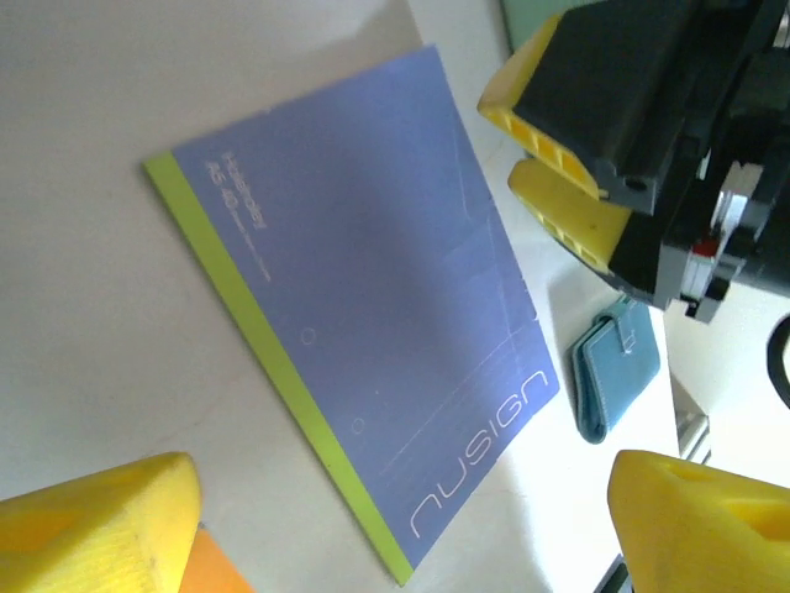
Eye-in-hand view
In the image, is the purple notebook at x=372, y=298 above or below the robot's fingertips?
above
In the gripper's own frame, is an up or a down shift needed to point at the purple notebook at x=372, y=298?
down
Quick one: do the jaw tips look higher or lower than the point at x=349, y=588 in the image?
higher
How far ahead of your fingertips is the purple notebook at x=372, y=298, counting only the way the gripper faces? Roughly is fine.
about 0.13 metres
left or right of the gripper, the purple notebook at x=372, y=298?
left
